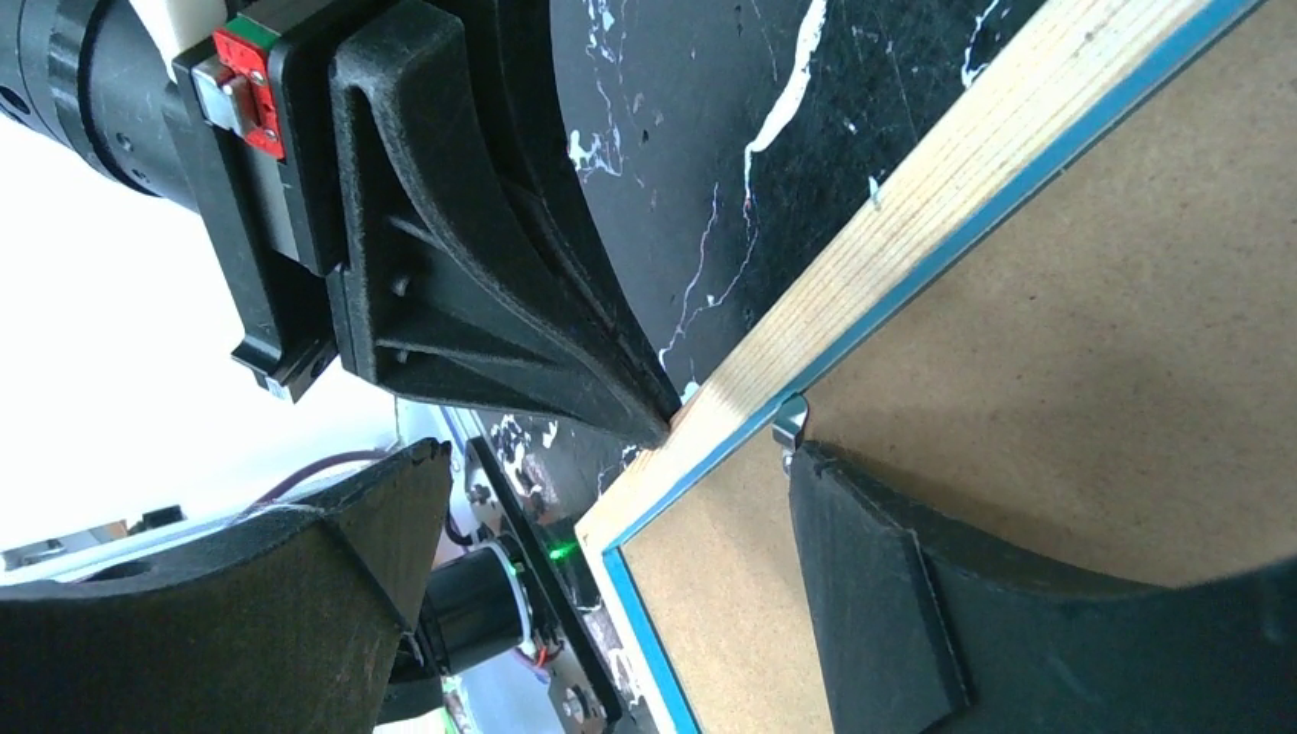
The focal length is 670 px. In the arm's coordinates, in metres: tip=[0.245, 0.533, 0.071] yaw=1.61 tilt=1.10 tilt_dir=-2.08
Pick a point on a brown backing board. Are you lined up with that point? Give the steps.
Brown backing board: at (1065, 398)
Going straight down, the gripper lands at: (716, 422)
Gap right in the image ≈ 0.071 m
Gap up in the image ≈ 0.031 m
Image right, in the arm's axes = (cos(yaw), sin(yaw)) = (cos(1.61), sin(1.61)) = (-0.039, 0.999)
Image up, in the arm's axes = (-sin(yaw), cos(yaw)) = (-0.999, -0.039)
Move = gap right × image right + gap up × image up = 0.071 × (-0.039, 0.999) + 0.031 × (-0.999, -0.039) = (-0.034, 0.070) m
New position = tip + move = (0.245, 0.533) + (-0.034, 0.070) = (0.211, 0.603) m
Distance to move = √((-0.034)² + 0.070²) = 0.078 m
Lined up (within 0.02 m)? 0.078 ≥ 0.02, so no
